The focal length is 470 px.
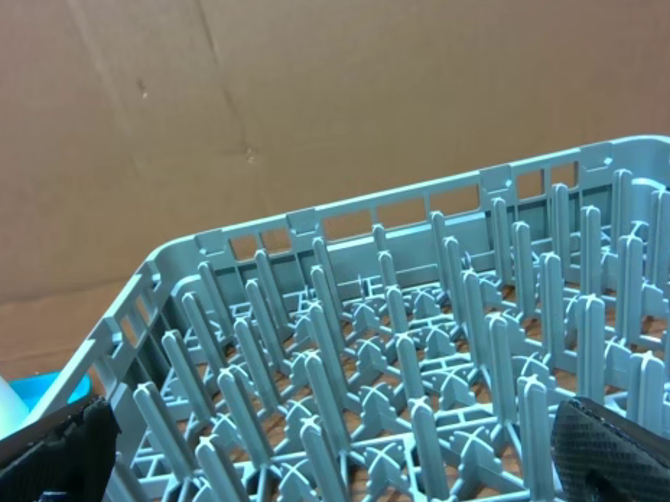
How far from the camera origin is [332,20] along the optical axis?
1.698 feet

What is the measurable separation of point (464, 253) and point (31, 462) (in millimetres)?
433

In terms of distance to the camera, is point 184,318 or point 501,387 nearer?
point 501,387

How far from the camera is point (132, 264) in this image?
0.668 meters

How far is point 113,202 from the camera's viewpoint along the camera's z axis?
2.055 ft

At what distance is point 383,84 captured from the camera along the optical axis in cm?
54.5

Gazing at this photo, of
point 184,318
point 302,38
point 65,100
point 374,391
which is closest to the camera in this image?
point 374,391

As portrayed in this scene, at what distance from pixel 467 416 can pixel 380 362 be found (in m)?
0.085

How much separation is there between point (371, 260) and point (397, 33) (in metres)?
0.261

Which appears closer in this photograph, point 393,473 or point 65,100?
point 393,473

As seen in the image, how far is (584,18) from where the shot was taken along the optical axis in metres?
0.507

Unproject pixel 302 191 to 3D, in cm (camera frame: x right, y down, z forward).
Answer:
(-4.2, -7.8, 60.8)

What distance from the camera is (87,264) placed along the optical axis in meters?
0.671

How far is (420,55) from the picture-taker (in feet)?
1.740

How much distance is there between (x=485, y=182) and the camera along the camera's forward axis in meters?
0.441

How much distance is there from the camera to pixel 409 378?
0.318 metres

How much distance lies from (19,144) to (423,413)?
0.616 m

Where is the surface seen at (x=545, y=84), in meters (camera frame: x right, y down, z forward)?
(0.243, -0.193, 0.539)

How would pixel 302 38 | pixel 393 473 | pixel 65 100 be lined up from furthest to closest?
pixel 65 100 > pixel 302 38 > pixel 393 473

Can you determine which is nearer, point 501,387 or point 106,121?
point 501,387

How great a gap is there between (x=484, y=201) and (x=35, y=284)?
0.644 m

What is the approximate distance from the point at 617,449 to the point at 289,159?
1.789ft

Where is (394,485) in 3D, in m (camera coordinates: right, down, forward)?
(0.037, 0.143, 0.286)
